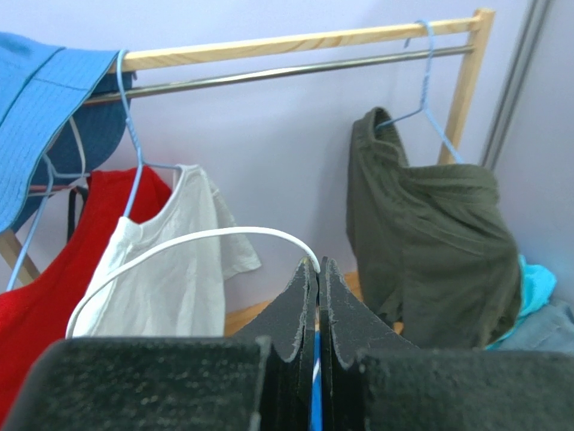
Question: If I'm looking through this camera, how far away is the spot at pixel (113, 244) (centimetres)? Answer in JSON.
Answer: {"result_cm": 35}

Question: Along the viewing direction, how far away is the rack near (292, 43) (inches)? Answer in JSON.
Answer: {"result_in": 16}

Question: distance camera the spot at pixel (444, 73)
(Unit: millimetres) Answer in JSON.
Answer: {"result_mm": 706}

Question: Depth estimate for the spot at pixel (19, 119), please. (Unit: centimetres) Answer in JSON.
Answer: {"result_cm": 32}

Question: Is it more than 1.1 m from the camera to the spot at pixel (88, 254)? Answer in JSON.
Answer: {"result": false}

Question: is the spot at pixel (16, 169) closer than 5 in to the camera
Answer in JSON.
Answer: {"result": false}

